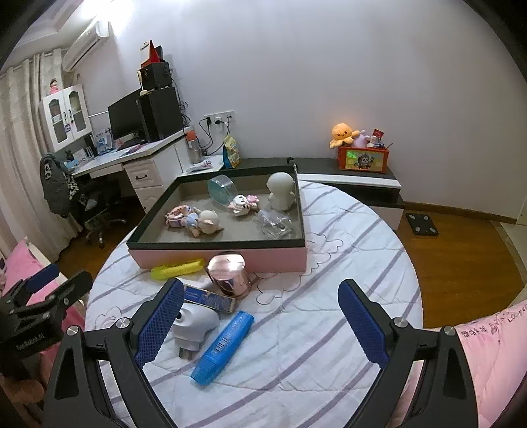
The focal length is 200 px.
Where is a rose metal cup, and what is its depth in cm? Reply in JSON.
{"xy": [229, 273], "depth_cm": 22.8}
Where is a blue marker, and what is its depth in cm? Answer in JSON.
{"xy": [224, 347], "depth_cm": 18.6}
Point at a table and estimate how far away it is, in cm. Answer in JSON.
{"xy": [329, 296], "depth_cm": 23.0}
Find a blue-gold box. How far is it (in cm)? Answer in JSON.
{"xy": [211, 300], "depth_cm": 23.0}
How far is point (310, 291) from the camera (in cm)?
24.2
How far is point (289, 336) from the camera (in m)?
0.199
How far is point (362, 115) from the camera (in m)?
1.097
